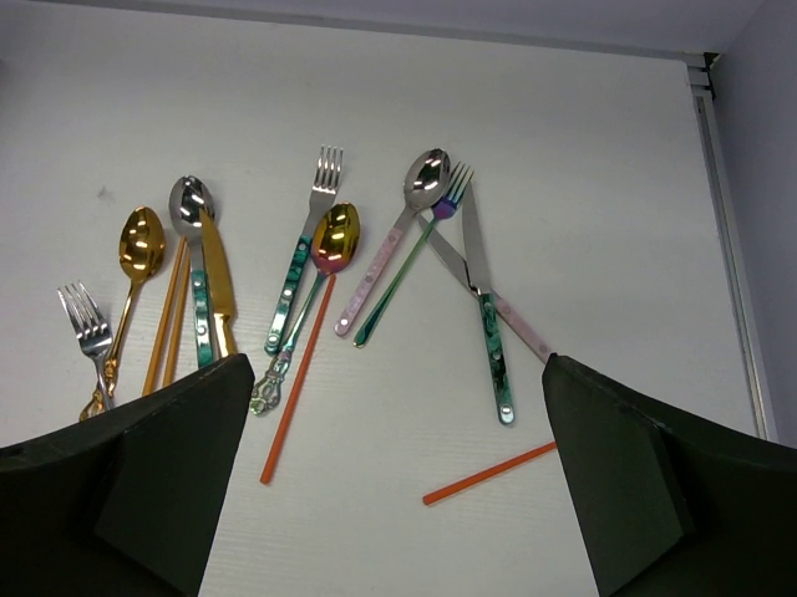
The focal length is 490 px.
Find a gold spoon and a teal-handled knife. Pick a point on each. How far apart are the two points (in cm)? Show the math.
Gold spoon: pixel (336, 236), depth ≈ 44.0 cm
Teal-handled knife: pixel (471, 229), depth ≈ 47.2 cm
Difference across the image ≈ 12.6 cm
Depth difference = 47.2 − 44.0 = 3.2 cm
Total distance = √(difference across the image² + depth difference²) = √(12.6² + 3.2²) = 13.0 cm
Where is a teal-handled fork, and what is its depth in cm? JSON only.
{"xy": [443, 210], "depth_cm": 48.0}
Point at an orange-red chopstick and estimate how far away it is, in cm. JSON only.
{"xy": [461, 485], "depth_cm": 38.6}
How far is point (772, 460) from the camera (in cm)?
6.6
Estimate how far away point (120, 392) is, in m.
0.408
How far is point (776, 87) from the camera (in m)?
0.500
